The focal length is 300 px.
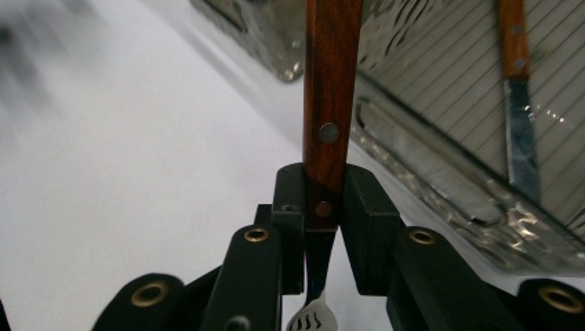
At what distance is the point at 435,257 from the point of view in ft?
0.200

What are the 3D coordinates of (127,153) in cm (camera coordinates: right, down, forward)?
(-13.1, -0.9, 23.8)

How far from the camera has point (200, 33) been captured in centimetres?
26.8

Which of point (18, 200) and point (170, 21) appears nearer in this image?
point (18, 200)

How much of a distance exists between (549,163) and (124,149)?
293 millimetres

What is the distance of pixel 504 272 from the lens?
0.161 meters

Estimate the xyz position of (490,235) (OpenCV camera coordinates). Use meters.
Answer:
(0.094, 0.033, 0.142)

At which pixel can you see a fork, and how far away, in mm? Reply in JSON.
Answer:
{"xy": [331, 88], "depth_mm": 78}

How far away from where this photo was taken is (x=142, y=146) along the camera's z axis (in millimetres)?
237

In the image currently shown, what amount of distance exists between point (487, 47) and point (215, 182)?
0.213 m

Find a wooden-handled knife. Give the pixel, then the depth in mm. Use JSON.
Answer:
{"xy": [518, 97], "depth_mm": 188}

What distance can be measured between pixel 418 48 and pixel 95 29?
0.307 metres

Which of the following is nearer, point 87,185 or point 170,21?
point 87,185

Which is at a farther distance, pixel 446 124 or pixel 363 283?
pixel 446 124

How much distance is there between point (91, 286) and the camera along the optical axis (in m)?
0.205

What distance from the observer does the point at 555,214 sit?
16.4cm

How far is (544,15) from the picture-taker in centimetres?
20.9

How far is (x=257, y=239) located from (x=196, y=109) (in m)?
0.196

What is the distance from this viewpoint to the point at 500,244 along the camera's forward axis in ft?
0.464
